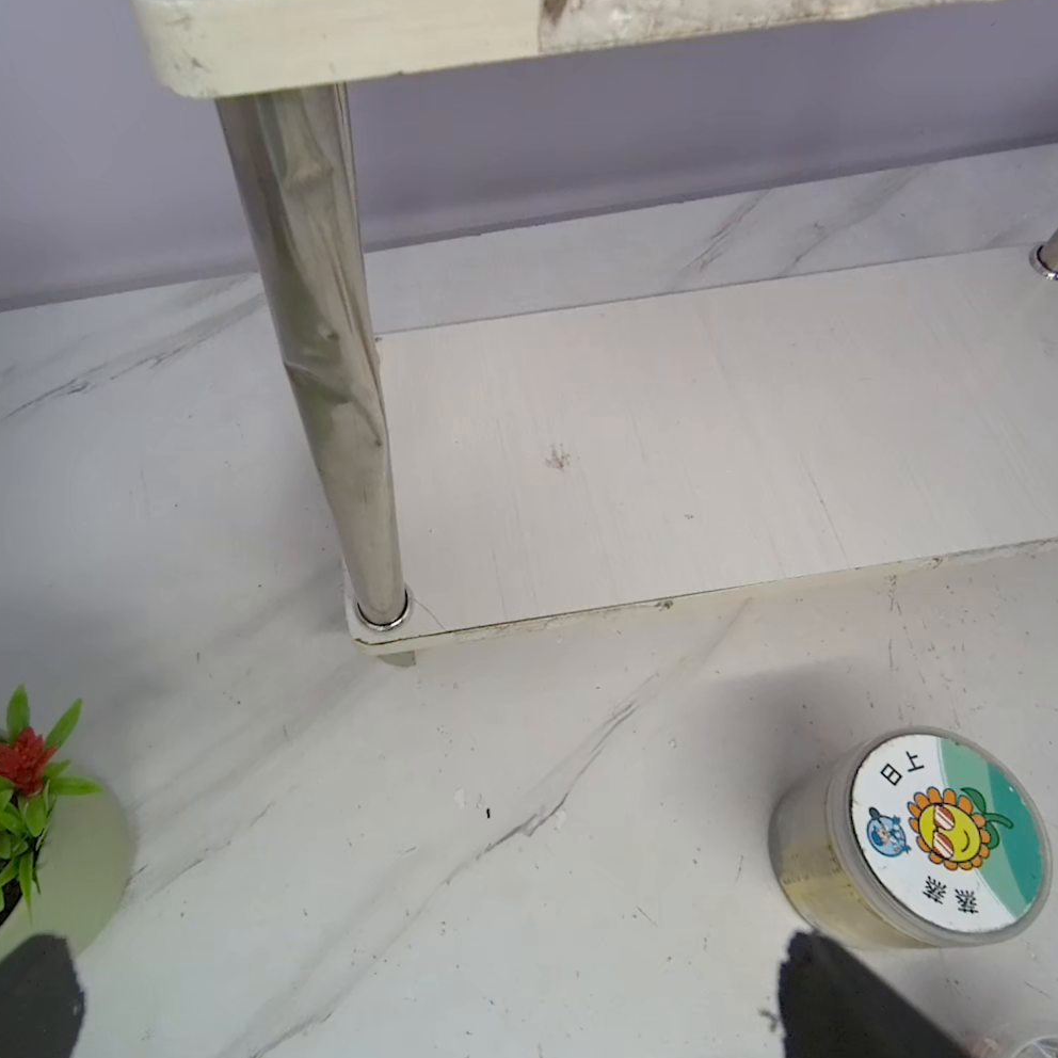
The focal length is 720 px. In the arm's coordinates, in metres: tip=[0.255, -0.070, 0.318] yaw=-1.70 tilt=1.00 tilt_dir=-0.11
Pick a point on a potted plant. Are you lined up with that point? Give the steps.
Potted plant: at (9, 883)
Spot straight below the gripper: (462, 1006)
Error right in the picture ≈ -0.184 m
Error up in the picture ≈ 0.042 m
Picture right, in the arm's axes = (cos(yaw), sin(yaw)) = (cos(-1.70), sin(-1.70)) = (-0.129, -0.992)
Picture up, in the arm's axes = (-sin(yaw), cos(yaw)) = (0.992, -0.129)
Move = error right × picture right + error up × picture up = -0.184 × (-0.129, -0.992) + 0.042 × (0.992, -0.129) = (0.065, 0.177) m
Goal = tip + move = (0.255, -0.070) + (0.065, 0.177) = (0.320, 0.107) m
Length of the move = √(0.065² + 0.177²) = 0.189 m
Lined up (within 0.02 m)? 0.189 ≥ 0.02, so no
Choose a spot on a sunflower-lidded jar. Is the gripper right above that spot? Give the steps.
Sunflower-lidded jar: at (912, 843)
Spot straight below the gripper: (462, 1006)
Error right in the picture ≈ 0.191 m
Error up in the picture ≈ 0.053 m
Picture right, in the arm's axes = (cos(yaw), sin(yaw)) = (cos(-1.70), sin(-1.70)) = (-0.129, -0.992)
Picture up, in the arm's axes = (-sin(yaw), cos(yaw)) = (0.992, -0.129)
Move = error right × picture right + error up × picture up = 0.191 × (-0.129, -0.992) + 0.053 × (0.992, -0.129) = (0.028, -0.196) m
Goal = tip + move = (0.255, -0.070) + (0.028, -0.196) = (0.283, -0.266) m
Length of the move = √(0.028² + (-0.196)²) = 0.198 m
Lined up (within 0.02 m)? 0.198 ≥ 0.02, so no
